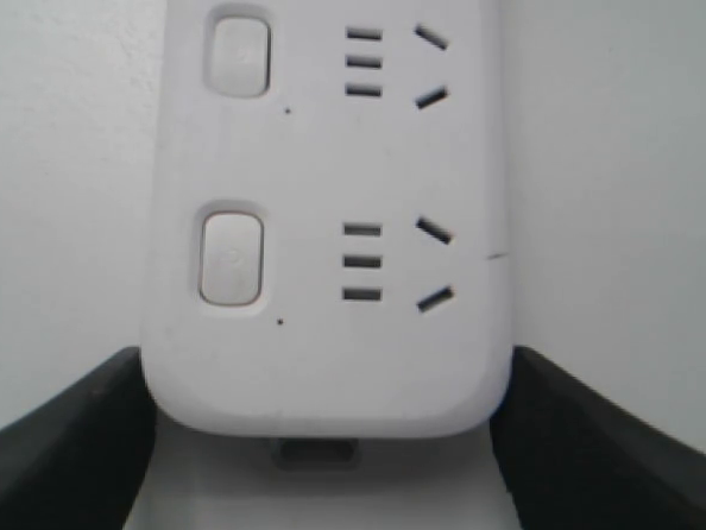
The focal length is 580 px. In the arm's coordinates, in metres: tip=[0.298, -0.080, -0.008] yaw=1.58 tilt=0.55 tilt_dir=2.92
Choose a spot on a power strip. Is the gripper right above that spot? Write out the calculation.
Power strip: at (327, 282)
Going straight down, the gripper lands at: (331, 414)
Error right in the image: about -0.003 m
Error up in the image: about 0.025 m
Image right, in the arm's axes = (cos(yaw), sin(yaw)) = (cos(1.58), sin(1.58)) = (-0.009, 1.000)
Image up, in the arm's axes = (-sin(yaw), cos(yaw)) = (-1.000, -0.009)
Move = error right * image right + error up * image up = -0.003 * (-0.009, 1.000) + 0.025 * (-1.000, -0.009) = (-0.025, -0.003) m
Goal = tip + move = (0.298, -0.080) + (-0.025, -0.003) = (0.273, -0.083) m
Distance to move = sqrt((-0.025)^2 + (-0.003)^2) = 0.025 m
Lined up (within 0.02 m)? 0.025 >= 0.02, so no
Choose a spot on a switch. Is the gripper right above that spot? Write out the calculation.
Switch: at (232, 244)
Going straight down, the gripper lands at: (331, 414)
Error right in the image: about -0.021 m
Error up in the image: about 0.032 m
Image right, in the arm's axes = (cos(yaw), sin(yaw)) = (cos(1.58), sin(1.58)) = (-0.009, 1.000)
Image up, in the arm's axes = (-sin(yaw), cos(yaw)) = (-1.000, -0.009)
Move = error right * image right + error up * image up = -0.021 * (-0.009, 1.000) + 0.032 * (-1.000, -0.009) = (-0.032, -0.021) m
Goal = tip + move = (0.298, -0.080) + (-0.032, -0.021) = (0.266, -0.101) m
Distance to move = sqrt((-0.032)^2 + (-0.021)^2) = 0.038 m
Lined up (within 0.02 m)? 0.038 >= 0.02, so no
